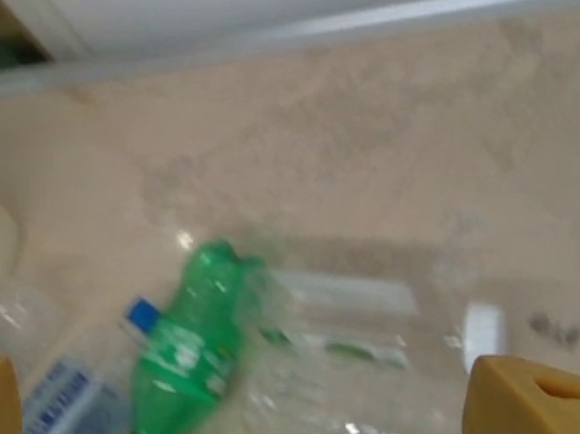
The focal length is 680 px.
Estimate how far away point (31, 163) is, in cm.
71.0
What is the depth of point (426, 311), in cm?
43.8
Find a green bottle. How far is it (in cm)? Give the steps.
Pixel: (187, 346)
Opposite edges: (153, 330), (234, 370)
Span in the image = √((234 - 153)² + (370 - 330)²) = 90 px
Physical span ≈ 6.0 cm
Depth = focal length · physical span / span in the image = 680 · 6.0 / 90 = 45.3 cm
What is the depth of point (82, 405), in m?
0.443
